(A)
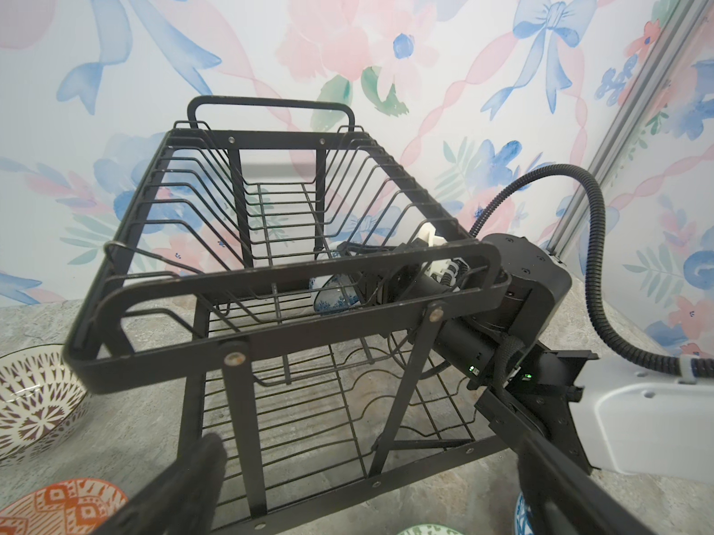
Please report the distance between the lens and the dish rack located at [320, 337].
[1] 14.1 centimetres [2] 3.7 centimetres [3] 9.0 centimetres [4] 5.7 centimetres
[1] 14.1 centimetres
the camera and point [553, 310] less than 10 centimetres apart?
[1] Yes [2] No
[2] No
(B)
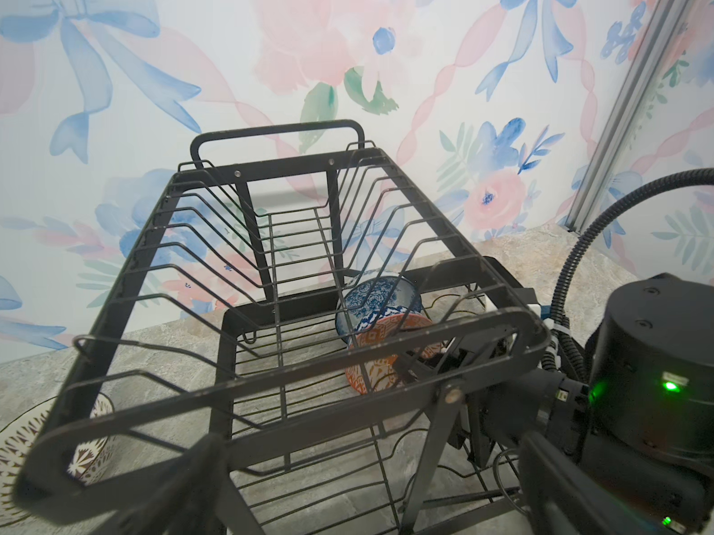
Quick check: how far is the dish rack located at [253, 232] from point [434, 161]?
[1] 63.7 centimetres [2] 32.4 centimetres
[2] 32.4 centimetres
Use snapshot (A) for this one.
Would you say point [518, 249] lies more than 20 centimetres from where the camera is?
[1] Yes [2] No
[1] Yes
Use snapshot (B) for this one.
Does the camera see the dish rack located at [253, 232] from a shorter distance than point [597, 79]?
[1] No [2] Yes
[2] Yes
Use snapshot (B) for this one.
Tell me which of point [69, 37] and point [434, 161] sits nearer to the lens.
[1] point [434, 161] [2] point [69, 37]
[2] point [69, 37]
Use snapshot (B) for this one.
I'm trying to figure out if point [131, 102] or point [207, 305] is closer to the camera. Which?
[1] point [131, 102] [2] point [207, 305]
[1] point [131, 102]
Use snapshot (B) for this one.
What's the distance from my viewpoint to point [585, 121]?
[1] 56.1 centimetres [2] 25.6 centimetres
[1] 56.1 centimetres
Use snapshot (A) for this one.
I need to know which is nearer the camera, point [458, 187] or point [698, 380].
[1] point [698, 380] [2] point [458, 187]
[1] point [698, 380]
